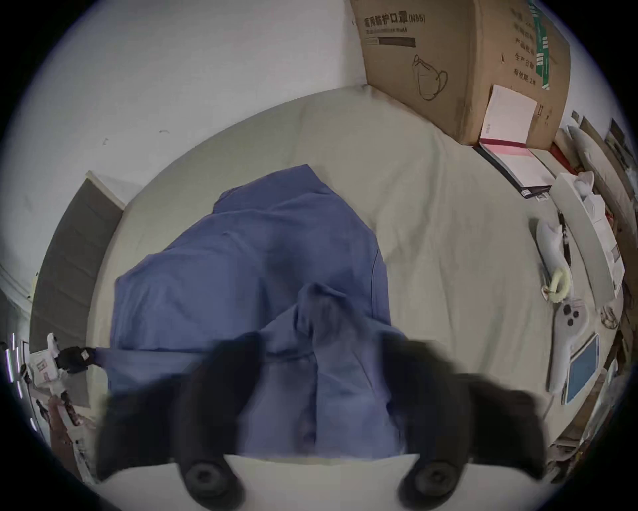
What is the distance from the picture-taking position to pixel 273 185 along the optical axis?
285mm

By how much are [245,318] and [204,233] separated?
0.181 meters

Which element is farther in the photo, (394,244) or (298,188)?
(298,188)

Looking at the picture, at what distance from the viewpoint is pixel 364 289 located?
0.633 feet

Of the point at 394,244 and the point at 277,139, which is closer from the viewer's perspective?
the point at 394,244

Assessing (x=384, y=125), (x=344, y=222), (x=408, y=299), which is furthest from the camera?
(x=384, y=125)

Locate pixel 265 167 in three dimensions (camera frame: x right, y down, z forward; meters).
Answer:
(-0.110, -0.184, 0.357)

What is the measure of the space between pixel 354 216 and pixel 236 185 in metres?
0.266

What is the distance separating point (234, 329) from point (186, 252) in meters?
0.179

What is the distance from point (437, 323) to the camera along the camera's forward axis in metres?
0.162

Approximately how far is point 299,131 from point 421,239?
1.294 ft

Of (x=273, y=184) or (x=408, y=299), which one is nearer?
(x=408, y=299)

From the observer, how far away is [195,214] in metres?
0.350

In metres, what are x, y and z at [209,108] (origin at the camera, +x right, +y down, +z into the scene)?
(-0.462, -0.622, 0.549)

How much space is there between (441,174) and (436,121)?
0.756ft

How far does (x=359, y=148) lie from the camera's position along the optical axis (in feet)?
1.043

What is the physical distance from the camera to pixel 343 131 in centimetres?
36.4

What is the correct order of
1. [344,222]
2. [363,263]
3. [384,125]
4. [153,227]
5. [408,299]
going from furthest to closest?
[153,227] → [384,125] → [344,222] → [363,263] → [408,299]

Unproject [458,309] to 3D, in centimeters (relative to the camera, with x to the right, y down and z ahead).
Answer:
(14.9, 5.8, 16.1)

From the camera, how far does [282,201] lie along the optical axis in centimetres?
27.4

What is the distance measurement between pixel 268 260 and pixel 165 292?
0.209 meters

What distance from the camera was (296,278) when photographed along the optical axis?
0.214 meters

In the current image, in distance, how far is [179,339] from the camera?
210mm
